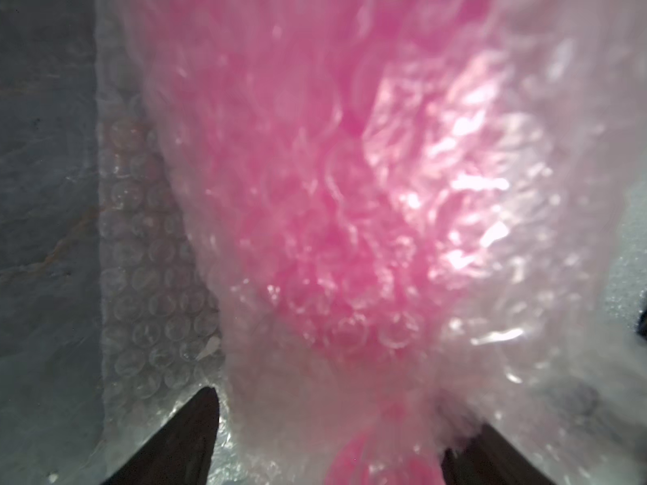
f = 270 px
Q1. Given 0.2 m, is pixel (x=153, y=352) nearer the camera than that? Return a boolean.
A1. true

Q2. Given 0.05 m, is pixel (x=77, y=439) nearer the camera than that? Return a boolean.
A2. false

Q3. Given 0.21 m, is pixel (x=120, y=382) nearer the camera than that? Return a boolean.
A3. true

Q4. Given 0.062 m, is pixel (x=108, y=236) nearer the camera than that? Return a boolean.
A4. false

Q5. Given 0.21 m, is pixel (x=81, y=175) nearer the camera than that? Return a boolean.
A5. true

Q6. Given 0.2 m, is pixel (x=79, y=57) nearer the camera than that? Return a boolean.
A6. true

